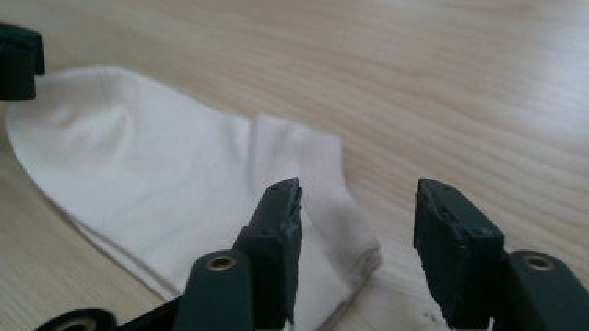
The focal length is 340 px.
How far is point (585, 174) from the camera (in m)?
0.15
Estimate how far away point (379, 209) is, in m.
0.15
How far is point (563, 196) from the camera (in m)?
0.15
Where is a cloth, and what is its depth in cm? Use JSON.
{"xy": [155, 167], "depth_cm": 17.4}
